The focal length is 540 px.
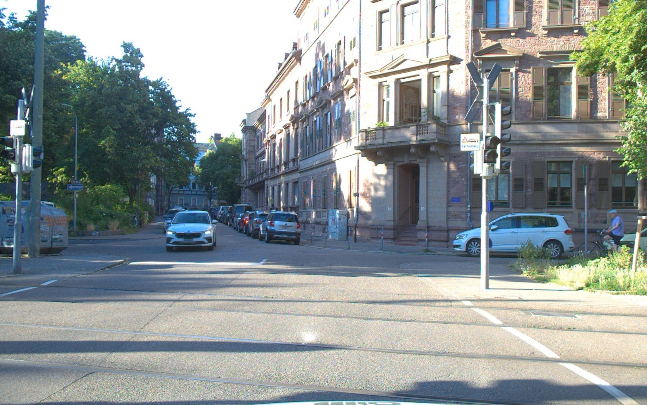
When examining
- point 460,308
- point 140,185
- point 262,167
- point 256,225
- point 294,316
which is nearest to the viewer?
point 294,316

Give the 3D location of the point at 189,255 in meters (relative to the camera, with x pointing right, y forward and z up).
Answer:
(-4.96, 19.45, -1.91)

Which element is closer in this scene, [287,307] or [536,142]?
[287,307]

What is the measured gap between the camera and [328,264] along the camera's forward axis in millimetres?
16025

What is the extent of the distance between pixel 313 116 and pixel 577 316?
3186 centimetres

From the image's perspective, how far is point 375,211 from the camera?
28260 millimetres

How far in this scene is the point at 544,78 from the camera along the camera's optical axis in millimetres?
24371

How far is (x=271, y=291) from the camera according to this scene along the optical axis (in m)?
10.5

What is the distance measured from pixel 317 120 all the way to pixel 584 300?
29.6m

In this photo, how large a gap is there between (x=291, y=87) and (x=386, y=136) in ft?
70.4

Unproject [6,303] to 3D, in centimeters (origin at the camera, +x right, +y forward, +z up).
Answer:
(-521, 880, -160)

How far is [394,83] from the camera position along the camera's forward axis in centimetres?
2767

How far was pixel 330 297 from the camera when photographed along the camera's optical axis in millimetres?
9858

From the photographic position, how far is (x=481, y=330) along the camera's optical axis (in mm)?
7031

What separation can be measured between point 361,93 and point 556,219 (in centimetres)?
1266

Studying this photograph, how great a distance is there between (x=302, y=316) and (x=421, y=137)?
60.6 ft

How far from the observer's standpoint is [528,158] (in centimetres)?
2445

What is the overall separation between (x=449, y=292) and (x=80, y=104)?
130 feet

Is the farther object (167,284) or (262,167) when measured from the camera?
(262,167)

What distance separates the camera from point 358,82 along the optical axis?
29483mm

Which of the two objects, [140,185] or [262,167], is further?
[262,167]

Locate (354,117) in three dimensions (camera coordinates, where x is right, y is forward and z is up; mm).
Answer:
(1434, 30151, 4305)

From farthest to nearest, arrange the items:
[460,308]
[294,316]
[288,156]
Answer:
[288,156]
[460,308]
[294,316]
